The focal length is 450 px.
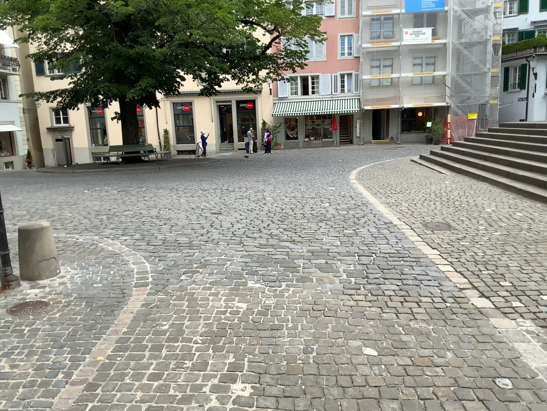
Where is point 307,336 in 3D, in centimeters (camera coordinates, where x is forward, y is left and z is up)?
(298, -25, -85)

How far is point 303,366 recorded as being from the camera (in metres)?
2.62

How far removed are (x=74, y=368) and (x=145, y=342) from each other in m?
0.45

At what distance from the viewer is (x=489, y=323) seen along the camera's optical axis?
3146 millimetres

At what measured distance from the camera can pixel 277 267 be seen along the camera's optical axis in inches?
172

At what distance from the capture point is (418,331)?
3.04 m

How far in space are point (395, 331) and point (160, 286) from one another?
6.34 ft

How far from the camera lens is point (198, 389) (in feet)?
7.80

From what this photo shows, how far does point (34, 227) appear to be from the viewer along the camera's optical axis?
3.89 metres

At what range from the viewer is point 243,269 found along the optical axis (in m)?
4.29

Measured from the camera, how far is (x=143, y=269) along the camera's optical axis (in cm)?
424

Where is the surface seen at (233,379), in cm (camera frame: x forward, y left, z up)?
(248, 20, -94)

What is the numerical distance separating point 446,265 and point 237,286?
6.79ft

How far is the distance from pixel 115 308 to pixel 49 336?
537mm

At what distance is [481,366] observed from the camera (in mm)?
2600

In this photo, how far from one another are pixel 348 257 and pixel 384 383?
2.34m

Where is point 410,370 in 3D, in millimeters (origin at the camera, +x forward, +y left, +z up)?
(2557, -796, -926)
